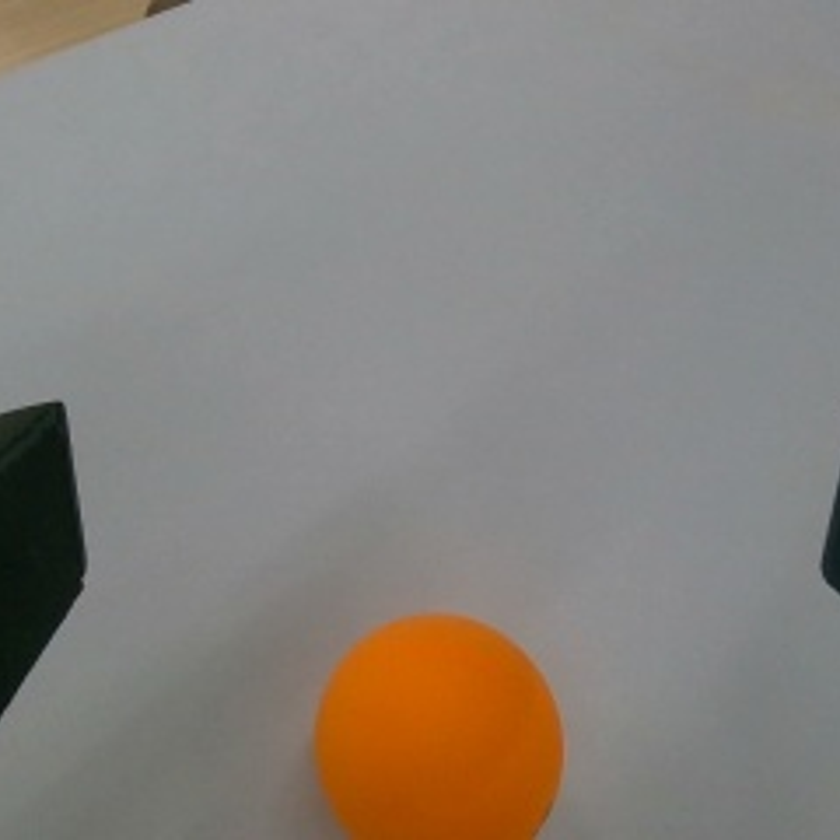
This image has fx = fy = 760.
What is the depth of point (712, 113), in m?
0.26
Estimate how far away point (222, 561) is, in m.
0.16
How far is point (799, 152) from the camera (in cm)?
25.5
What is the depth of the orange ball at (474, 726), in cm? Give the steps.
True size ~ 3.8 cm
Edges: (316, 726), (561, 726)
Size in the image = 561 - 316 = 245 px
Distance = focal length * true size / size in the image = 760 * 3.8 / 245 = 11.8 cm
